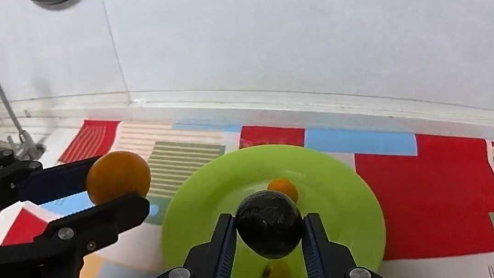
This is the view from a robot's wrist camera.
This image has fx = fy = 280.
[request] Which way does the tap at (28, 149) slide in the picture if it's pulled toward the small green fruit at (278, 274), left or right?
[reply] right
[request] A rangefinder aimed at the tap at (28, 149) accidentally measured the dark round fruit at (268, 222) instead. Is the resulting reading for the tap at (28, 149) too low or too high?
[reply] too low
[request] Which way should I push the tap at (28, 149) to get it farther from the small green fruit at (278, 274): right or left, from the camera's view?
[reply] left
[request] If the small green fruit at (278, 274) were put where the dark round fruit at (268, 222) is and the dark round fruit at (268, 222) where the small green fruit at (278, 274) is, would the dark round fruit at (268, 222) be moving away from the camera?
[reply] yes
